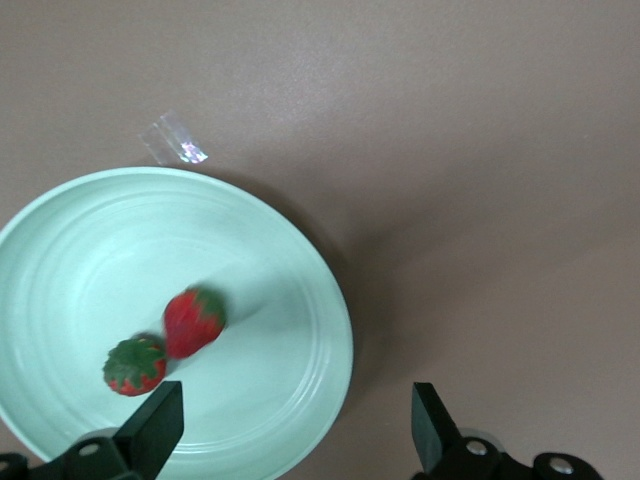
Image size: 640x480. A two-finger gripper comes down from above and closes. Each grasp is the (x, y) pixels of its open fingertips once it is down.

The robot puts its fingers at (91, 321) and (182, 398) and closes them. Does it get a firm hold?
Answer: Yes

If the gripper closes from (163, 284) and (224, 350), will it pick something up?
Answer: Yes

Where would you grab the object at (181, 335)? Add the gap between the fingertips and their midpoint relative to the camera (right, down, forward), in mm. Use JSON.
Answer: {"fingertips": [[99, 318], [182, 395]], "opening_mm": 64, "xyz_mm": [-104, 65, 220]}

